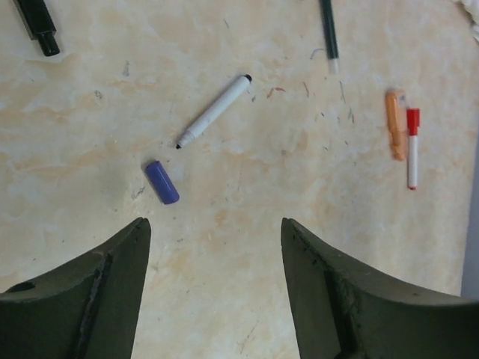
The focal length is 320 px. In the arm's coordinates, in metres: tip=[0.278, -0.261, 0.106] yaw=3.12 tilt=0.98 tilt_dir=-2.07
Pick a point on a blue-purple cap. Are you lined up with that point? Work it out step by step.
Blue-purple cap: pixel (161, 182)
Where the gripper would land if it went straight down: (140, 202)
Offset right in the picture ≈ 0.013 m
Offset up in the picture ≈ 0.014 m
Picture right, in the arm's axes = (cos(yaw), sin(yaw)) = (cos(3.12), sin(3.12)) = (-1.000, 0.022)
Picture up, in the arm's axes = (-sin(yaw), cos(yaw)) = (-0.022, -1.000)
Move = offset right * picture right + offset up * picture up = 0.013 * (-1.000, 0.022) + 0.014 * (-0.022, -1.000) = (-0.013, -0.014) m
Target = tip + move = (0.278, -0.261) + (-0.013, -0.014) = (0.265, -0.275) m
Distance to move = sqrt((-0.013)^2 + (-0.014)^2) = 0.019 m
Lined up (within 0.02 m)? 0.019 < 0.02, so yes
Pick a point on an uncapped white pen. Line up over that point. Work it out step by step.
Uncapped white pen: pixel (215, 110)
Where the gripper would land if it went straight down: (140, 202)
Offset right in the picture ≈ 0.055 m
Offset up in the picture ≈ 0.067 m
Picture right, in the arm's axes = (cos(yaw), sin(yaw)) = (cos(3.12), sin(3.12)) = (-1.000, 0.022)
Picture up, in the arm's axes = (-sin(yaw), cos(yaw)) = (-0.022, -1.000)
Move = offset right * picture right + offset up * picture up = 0.055 * (-1.000, 0.022) + 0.067 * (-0.022, -1.000) = (-0.056, -0.066) m
Target = tip + move = (0.278, -0.261) + (-0.056, -0.066) = (0.222, -0.327) m
Distance to move = sqrt((-0.056)^2 + (-0.066)^2) = 0.087 m
Lined up to begin with (within 0.02 m)? 0.087 >= 0.02, so no
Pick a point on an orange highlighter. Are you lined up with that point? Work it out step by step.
Orange highlighter: pixel (396, 123)
Where the gripper would land if it went straight down: (140, 202)
Offset right in the picture ≈ 0.304 m
Offset up in the picture ≈ 0.078 m
Picture right, in the arm's axes = (cos(yaw), sin(yaw)) = (cos(3.12), sin(3.12)) = (-1.000, 0.022)
Picture up, in the arm's axes = (-sin(yaw), cos(yaw)) = (-0.022, -1.000)
Move = offset right * picture right + offset up * picture up = 0.304 * (-1.000, 0.022) + 0.078 * (-0.022, -1.000) = (-0.306, -0.071) m
Target = tip + move = (0.278, -0.261) + (-0.306, -0.071) = (-0.028, -0.332) m
Distance to move = sqrt((-0.306)^2 + (-0.071)^2) = 0.314 m
Lined up (within 0.02 m)? 0.314 >= 0.02, so no
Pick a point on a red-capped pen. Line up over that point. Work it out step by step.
Red-capped pen: pixel (412, 145)
Where the gripper would land if it went straight down: (140, 202)
Offset right in the picture ≈ 0.357 m
Offset up in the picture ≈ 0.054 m
Picture right, in the arm's axes = (cos(yaw), sin(yaw)) = (cos(3.12), sin(3.12)) = (-1.000, 0.022)
Picture up, in the arm's axes = (-sin(yaw), cos(yaw)) = (-0.022, -1.000)
Move = offset right * picture right + offset up * picture up = 0.357 * (-1.000, 0.022) + 0.054 * (-0.022, -1.000) = (-0.358, -0.046) m
Target = tip + move = (0.278, -0.261) + (-0.358, -0.046) = (-0.080, -0.307) m
Distance to move = sqrt((-0.358)^2 + (-0.046)^2) = 0.361 m
Lined up to begin with (within 0.02 m)? 0.361 >= 0.02, so no
